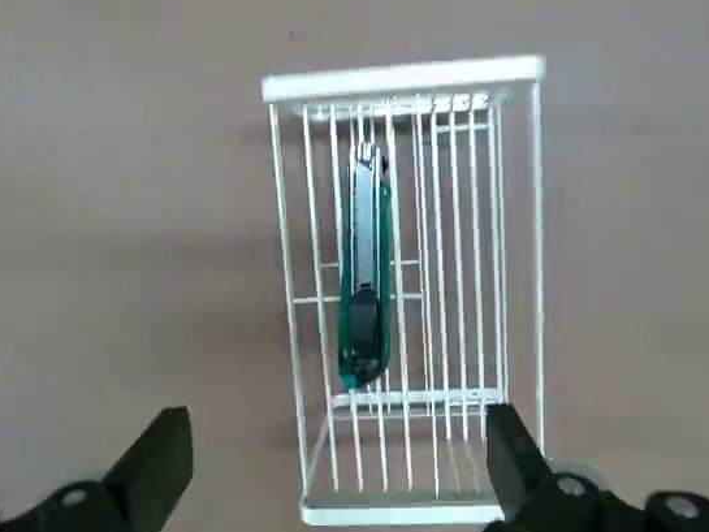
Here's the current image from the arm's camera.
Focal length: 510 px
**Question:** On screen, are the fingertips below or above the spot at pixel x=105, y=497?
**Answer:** above

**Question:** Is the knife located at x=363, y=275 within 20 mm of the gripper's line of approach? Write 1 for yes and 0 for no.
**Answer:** 1

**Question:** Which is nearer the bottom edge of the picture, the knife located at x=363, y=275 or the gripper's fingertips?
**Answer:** the gripper's fingertips

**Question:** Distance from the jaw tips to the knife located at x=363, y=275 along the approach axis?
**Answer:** 23.6 cm

